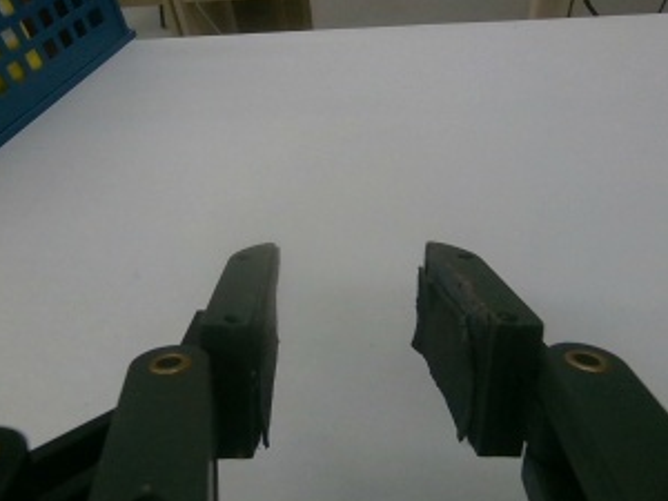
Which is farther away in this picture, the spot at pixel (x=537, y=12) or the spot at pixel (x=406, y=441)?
the spot at pixel (x=537, y=12)
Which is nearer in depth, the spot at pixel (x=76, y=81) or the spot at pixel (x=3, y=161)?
the spot at pixel (x=3, y=161)
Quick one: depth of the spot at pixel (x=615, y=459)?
about 5.2 centimetres
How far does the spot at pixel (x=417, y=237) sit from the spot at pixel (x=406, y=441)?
about 8.7 centimetres
